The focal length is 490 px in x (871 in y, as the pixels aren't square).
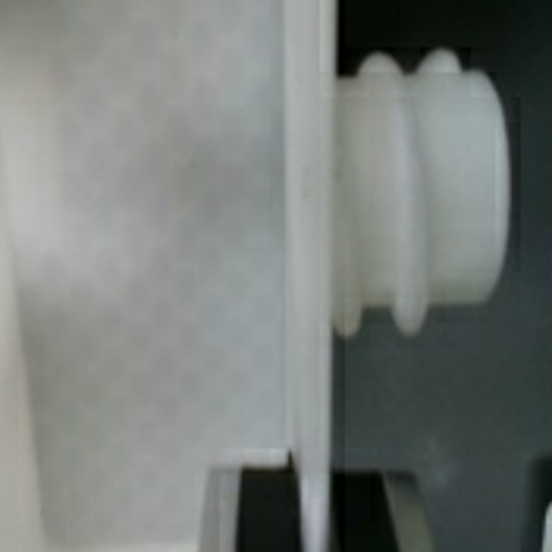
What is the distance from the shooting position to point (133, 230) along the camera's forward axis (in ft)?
0.35

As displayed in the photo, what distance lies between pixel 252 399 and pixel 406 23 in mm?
59

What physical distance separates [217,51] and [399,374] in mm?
61

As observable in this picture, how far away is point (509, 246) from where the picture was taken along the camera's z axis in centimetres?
11.4

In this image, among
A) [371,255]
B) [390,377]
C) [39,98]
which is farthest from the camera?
[390,377]

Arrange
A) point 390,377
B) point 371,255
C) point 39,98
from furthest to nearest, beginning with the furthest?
point 390,377, point 39,98, point 371,255

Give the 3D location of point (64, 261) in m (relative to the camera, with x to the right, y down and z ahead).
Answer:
(-0.046, -0.002, 0.109)

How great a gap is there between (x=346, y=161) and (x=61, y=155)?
0.07 metres

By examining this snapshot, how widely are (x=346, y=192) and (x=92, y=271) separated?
69 millimetres

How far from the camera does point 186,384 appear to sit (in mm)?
116

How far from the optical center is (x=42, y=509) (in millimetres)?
118

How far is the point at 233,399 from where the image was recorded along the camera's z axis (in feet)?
0.39

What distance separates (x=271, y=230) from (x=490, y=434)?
0.208ft

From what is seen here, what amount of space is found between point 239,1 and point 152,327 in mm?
45

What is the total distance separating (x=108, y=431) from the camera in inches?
4.64

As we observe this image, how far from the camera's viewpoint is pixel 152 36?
0.10 metres

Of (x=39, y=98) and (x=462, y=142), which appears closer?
(x=462, y=142)

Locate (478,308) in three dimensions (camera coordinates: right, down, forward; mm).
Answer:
(48, 4, 117)

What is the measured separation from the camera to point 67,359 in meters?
0.11

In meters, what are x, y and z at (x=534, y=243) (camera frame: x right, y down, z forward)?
(0.060, -0.004, 0.115)

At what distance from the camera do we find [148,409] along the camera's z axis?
117 millimetres

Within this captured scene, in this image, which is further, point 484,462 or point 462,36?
point 484,462

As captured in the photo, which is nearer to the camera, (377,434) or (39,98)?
(39,98)
